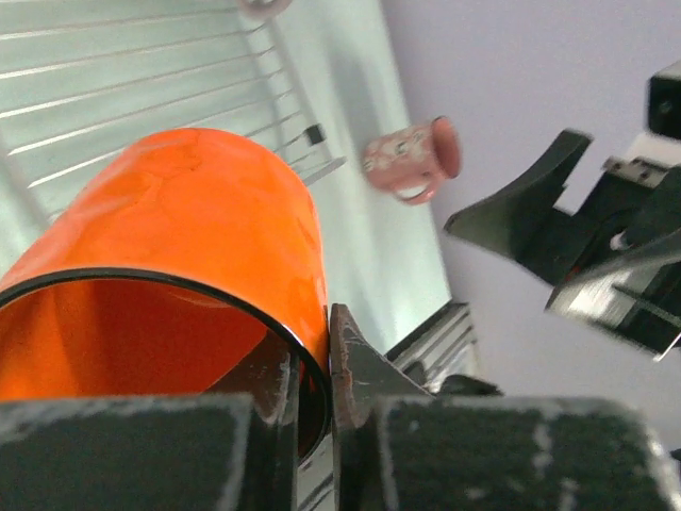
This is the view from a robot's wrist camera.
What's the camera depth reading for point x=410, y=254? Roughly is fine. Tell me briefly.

It's 76 centimeters away.

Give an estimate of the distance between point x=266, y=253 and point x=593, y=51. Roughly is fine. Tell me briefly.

Approximately 73 centimeters.

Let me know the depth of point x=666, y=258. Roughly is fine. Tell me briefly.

Roughly 23 centimeters.

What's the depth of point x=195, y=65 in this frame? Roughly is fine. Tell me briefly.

Its depth is about 47 centimeters.

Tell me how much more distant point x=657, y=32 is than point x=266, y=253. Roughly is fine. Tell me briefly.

About 51 centimeters further away.

